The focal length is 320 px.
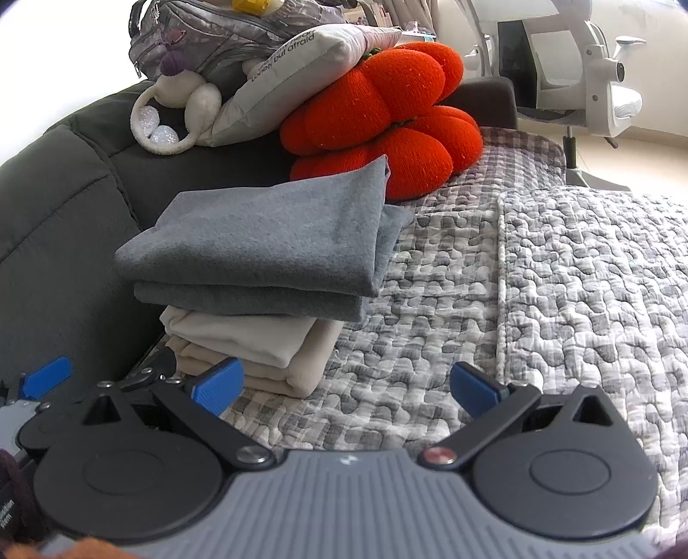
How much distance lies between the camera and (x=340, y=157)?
0.49 metres

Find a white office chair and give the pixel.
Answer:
[601, 78]

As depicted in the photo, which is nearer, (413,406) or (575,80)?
(413,406)

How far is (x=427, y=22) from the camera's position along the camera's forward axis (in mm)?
1410

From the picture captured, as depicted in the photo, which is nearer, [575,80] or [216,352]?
[216,352]

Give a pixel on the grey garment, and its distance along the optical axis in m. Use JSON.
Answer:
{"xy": [266, 245], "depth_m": 0.225}

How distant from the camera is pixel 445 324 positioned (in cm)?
28.5

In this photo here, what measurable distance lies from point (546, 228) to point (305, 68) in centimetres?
38.9

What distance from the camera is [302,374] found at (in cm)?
26.4

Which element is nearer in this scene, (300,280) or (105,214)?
(300,280)

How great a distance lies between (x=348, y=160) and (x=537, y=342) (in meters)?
0.39

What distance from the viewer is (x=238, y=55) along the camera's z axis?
17.37 inches

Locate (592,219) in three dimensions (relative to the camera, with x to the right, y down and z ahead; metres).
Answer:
(0.291, -0.077, 0.288)

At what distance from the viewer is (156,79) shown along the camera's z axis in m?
0.46

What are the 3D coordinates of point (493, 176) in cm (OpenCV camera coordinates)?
(25.3, -18.6, 48.4)

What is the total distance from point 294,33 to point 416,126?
0.30 meters

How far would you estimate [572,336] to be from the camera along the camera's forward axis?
20.4 cm

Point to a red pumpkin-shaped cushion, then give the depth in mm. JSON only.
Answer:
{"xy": [386, 116], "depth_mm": 446}

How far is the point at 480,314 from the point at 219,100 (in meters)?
0.57

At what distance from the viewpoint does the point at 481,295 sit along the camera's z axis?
292 millimetres
